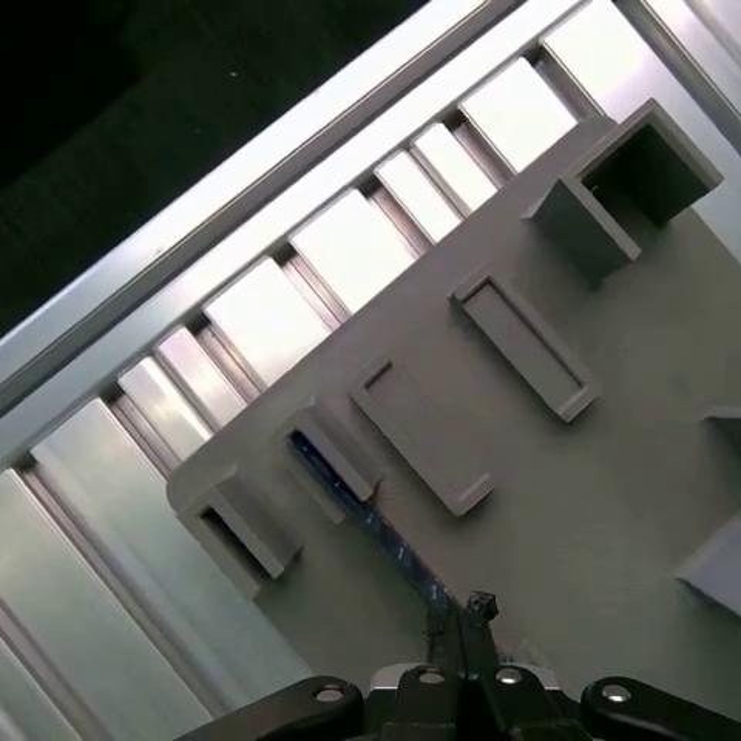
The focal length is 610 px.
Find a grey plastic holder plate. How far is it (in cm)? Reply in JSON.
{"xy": [500, 312], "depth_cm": 20.5}
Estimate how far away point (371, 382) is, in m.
0.203
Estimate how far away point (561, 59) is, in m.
0.225
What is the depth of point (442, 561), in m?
0.211
